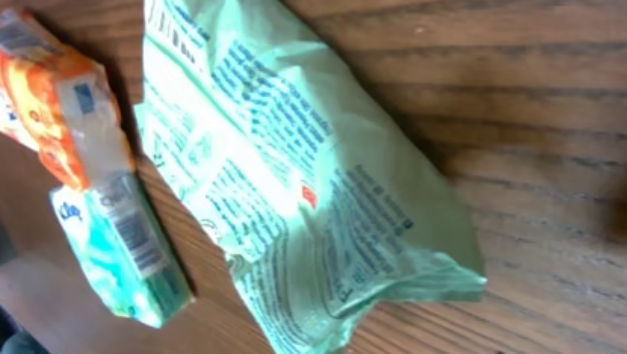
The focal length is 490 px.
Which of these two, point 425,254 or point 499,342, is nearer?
point 425,254

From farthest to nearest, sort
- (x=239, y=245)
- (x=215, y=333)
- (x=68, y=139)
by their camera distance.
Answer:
1. (x=215, y=333)
2. (x=68, y=139)
3. (x=239, y=245)

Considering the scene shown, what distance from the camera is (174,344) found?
31.4 cm

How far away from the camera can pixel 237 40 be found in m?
0.119

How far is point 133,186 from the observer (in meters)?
0.227

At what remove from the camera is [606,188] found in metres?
0.093

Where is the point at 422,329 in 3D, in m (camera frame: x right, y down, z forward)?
(0.034, 0.047, 0.148)

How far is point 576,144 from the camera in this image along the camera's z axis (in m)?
0.093

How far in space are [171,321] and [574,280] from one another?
24.9 cm

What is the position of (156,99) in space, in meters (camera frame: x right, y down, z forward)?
(-0.045, -0.022, 0.148)

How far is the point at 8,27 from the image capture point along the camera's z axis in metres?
0.210

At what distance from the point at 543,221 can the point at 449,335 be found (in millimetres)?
53

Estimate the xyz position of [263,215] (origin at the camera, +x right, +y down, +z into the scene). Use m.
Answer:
(-0.013, 0.010, 0.132)

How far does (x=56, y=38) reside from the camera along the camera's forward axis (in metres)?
0.208

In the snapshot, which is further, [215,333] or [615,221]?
[215,333]

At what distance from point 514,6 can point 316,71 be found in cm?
4.3

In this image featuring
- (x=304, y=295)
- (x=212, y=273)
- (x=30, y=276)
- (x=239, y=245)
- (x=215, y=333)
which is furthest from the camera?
(x=30, y=276)

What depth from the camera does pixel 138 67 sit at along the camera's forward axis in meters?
0.190

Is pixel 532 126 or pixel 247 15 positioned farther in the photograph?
pixel 247 15

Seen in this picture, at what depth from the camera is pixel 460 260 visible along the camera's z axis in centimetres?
9.2

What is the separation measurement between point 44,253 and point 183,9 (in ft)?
1.233

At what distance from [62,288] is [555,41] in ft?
1.523
